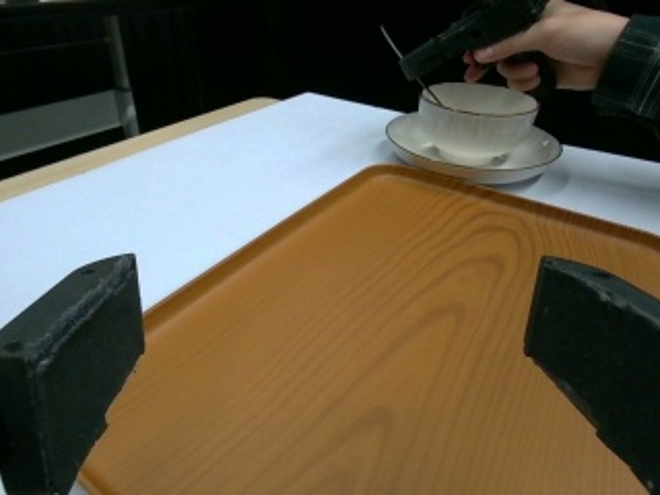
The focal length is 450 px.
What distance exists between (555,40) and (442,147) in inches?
5.18

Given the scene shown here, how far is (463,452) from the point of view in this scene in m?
0.212

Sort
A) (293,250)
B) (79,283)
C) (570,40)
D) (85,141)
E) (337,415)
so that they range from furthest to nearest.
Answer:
(85,141)
(570,40)
(293,250)
(337,415)
(79,283)

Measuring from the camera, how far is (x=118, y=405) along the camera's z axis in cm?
21.8

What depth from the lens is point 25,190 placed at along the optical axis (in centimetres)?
43.6

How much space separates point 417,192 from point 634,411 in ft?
1.201

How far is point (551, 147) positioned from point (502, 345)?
0.290 m

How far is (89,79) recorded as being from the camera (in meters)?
1.813

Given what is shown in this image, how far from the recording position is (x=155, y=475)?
191mm

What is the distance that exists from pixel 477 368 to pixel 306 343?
3.82 inches

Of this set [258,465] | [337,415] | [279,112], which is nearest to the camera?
[258,465]

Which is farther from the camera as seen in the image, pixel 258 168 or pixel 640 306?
pixel 258 168

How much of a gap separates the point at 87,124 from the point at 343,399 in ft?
5.797

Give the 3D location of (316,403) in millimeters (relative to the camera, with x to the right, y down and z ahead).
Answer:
(-7, 80, 229)

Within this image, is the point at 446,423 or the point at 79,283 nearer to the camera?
the point at 79,283

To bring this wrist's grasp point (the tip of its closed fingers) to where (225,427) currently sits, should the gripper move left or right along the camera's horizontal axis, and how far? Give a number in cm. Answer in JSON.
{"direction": "left", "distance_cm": 5.1}

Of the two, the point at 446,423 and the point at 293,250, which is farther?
the point at 293,250

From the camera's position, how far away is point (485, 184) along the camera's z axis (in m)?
0.444

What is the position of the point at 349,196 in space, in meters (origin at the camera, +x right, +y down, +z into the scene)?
(0.017, -0.046, 0.416)

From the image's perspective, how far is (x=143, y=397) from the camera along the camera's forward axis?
22.3 centimetres

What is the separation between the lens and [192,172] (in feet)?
1.502

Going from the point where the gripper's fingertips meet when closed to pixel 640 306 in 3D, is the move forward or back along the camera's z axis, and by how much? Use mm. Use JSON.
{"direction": "back", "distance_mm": 38}

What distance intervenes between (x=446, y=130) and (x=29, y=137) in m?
1.600

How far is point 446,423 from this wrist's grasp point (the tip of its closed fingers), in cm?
14.8

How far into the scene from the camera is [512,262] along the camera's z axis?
1.127 ft

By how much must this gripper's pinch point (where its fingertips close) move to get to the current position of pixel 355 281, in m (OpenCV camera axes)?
(0.017, 0.016, 0.200)

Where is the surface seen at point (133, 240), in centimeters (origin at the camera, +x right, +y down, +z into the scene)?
(-15.8, -0.6, 34.7)
